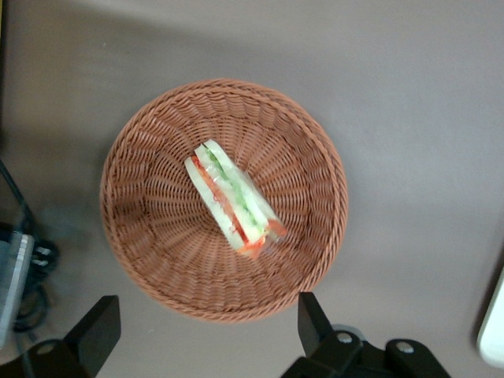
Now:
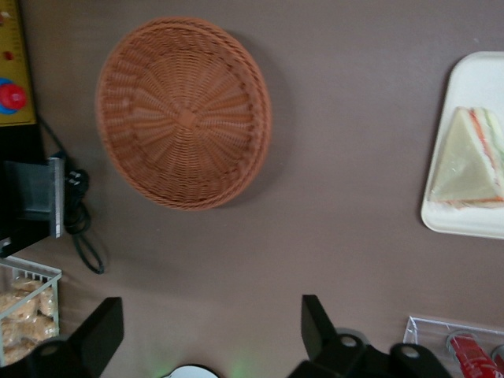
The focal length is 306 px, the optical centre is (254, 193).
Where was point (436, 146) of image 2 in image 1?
[503, 269]
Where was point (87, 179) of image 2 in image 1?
[56, 256]
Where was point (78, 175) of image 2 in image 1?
[46, 251]
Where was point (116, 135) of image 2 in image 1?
[123, 209]
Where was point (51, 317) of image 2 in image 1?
out of view
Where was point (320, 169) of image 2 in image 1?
[374, 278]
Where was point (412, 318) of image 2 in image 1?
out of view
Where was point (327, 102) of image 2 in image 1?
[396, 206]
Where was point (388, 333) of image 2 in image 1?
out of view
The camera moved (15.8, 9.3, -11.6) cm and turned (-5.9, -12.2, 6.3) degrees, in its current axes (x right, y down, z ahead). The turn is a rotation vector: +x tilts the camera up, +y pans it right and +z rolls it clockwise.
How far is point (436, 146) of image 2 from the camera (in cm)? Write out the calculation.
Match in image 1: (503, 269)
Lens distortion: small
Corrected for the turn = (503, 269) rotated by (5.9, 12.2, -6.3) degrees = (637, 213)
Parallax in x = 637 - 436 = 201 px
Pixels from centre = 637 - 254 = 383 px
Depth = (focal length * move right - pixels from centre * move ahead) / parallax = (306 * 15.8 - 383 * (-11.6)) / 201 = (4834.8 - (-4442.8)) / 201 = 9277.6 / 201 = 46.2 cm
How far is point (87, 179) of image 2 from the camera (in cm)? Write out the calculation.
Match in image 1: (56, 256)
Lens distortion: small
Corrected for the turn = (56, 256) rotated by (5.9, 12.2, -6.3) degrees = (146, 235)
Parallax in x = 146 - 87 = 59 px
Pixels from centre = 146 - 254 = -108 px
Depth = (focal length * move right - pixels from centre * move ahead) / parallax = (306 * 15.8 - (-108) * (-11.6)) / 59 = (4834.8 - 1252.8) / 59 = 3582 / 59 = 60.7 cm
